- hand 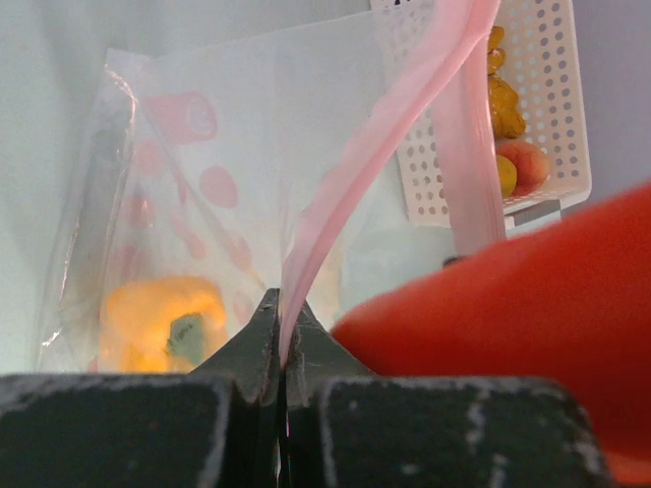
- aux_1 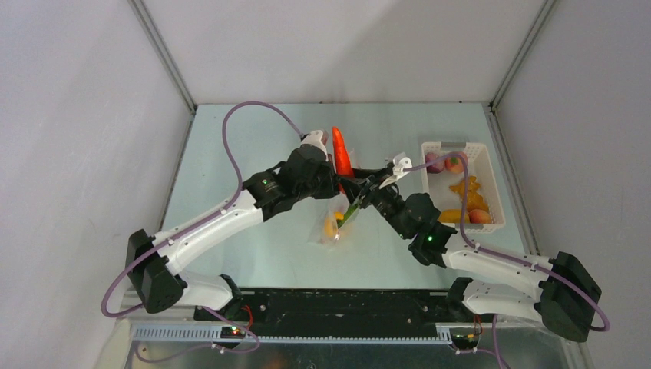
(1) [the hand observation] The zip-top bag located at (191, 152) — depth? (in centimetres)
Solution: The camera is 35.4 cm from the zip-top bag located at (191, 152).
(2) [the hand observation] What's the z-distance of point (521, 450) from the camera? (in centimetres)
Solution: Around 3.2 cm.
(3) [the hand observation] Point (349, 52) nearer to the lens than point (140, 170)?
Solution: no
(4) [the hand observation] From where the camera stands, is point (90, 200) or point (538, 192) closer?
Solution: Should be point (90, 200).
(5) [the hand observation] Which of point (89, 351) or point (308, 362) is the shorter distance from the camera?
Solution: Going with point (308, 362).
